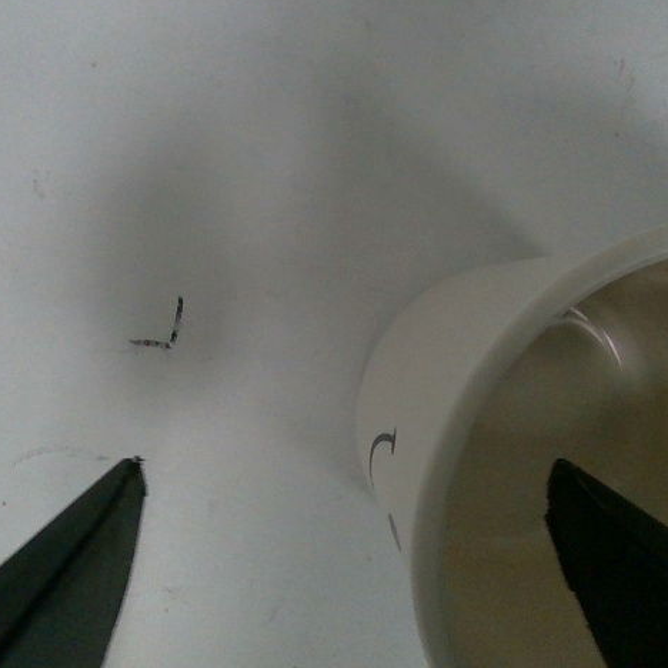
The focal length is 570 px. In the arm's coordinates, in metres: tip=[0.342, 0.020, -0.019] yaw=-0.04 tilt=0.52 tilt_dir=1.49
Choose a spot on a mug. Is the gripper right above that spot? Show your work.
Mug: at (454, 413)
Spot straight below the gripper: (306, 409)
Gap right in the image ≈ 0.016 m
Gap up in the image ≈ 0.011 m
Image right, in the arm's axes = (cos(yaw), sin(yaw)) = (cos(-0.04), sin(-0.04)) = (0.999, -0.040)
Image up, in the arm's axes = (-sin(yaw), cos(yaw)) = (0.040, 0.999)
Move = gap right * image right + gap up * image up = 0.016 * (0.999, -0.040) + 0.011 * (0.040, 0.999) = (0.016, 0.010) m
New position = tip + move = (0.342, 0.020) + (0.016, 0.010) = (0.358, 0.030) m
Distance to move = sqrt(0.016^2 + 0.010^2) = 0.019 m
Lined up (within 0.02 m)? 0.019 < 0.02, so yes
